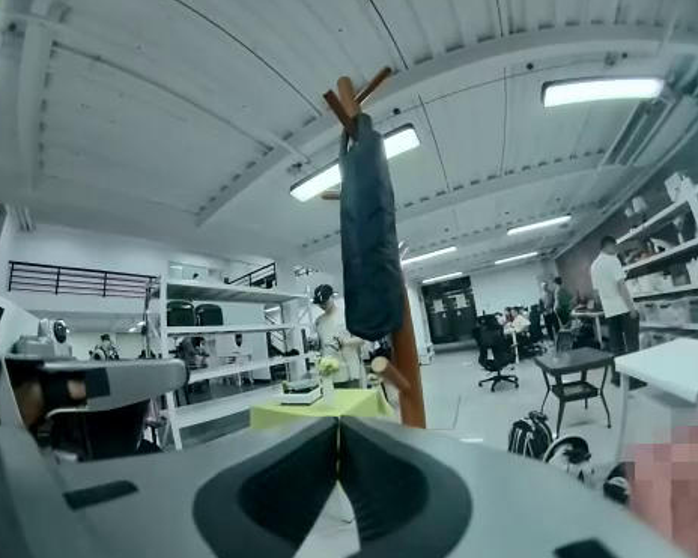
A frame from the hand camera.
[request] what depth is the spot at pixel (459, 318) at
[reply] 5.28 m.
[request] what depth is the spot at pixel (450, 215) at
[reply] 3.45 m.
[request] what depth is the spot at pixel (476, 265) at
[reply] 4.82 m.
